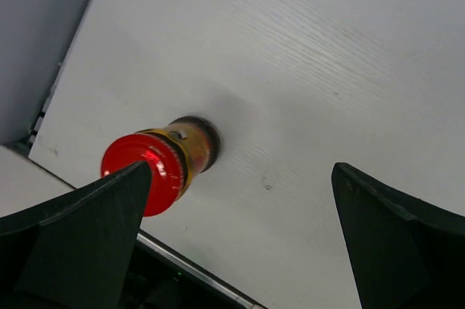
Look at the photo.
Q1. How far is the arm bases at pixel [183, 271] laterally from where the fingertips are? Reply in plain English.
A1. Laterally, the arm bases at pixel [183, 271] lies away from the gripper tips by 3.3 inches left.

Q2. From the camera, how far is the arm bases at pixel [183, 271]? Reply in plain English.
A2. Measured from the camera, the arm bases at pixel [183, 271] is 15.5 inches away.

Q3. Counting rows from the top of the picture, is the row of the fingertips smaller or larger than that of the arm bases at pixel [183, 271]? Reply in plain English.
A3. The row number is smaller for the fingertips.

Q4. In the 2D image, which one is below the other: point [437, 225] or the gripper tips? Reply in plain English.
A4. In the 2D image, point [437, 225] is below the gripper tips.

